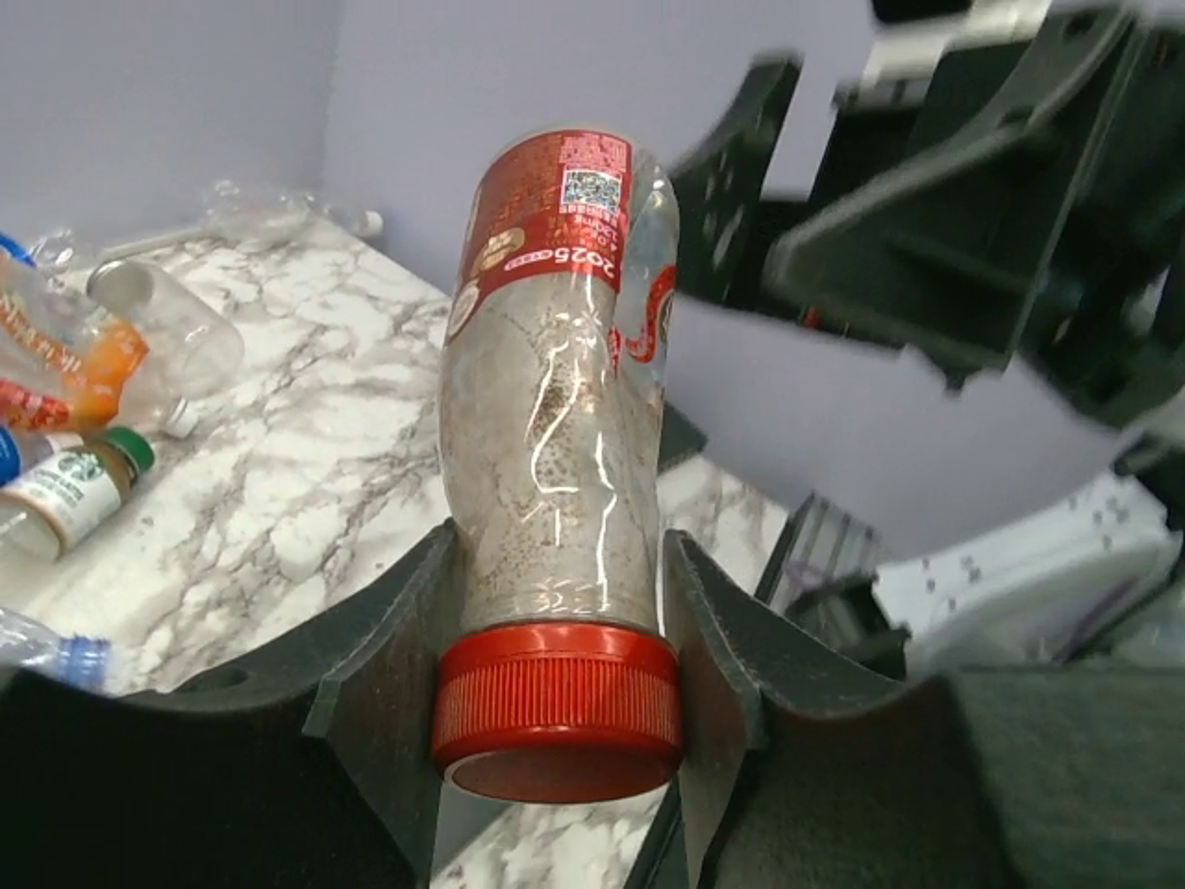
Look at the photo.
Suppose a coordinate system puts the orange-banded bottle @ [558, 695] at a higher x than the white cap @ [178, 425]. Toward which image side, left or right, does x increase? right
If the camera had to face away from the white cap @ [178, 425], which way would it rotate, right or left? right
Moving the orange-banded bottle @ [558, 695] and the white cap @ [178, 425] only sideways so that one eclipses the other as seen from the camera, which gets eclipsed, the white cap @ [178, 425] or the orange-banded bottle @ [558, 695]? the white cap
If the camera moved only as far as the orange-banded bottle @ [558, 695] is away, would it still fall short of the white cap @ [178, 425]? yes
